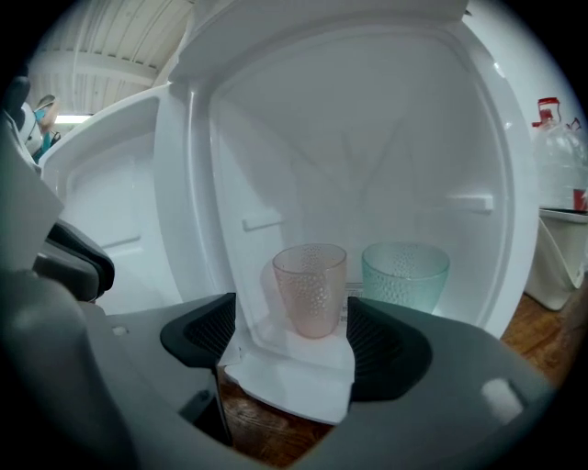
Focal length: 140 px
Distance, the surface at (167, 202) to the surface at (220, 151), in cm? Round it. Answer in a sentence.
The Euclidean distance from the surface at (167, 202) to the surface at (220, 151) measures 7 cm.
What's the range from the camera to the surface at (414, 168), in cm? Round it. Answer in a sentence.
In this image, the depth of the surface at (414, 168) is roughly 16 cm.
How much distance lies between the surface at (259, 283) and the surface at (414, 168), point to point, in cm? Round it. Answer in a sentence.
The segment joining the surface at (259, 283) and the surface at (414, 168) has a length of 28 cm.
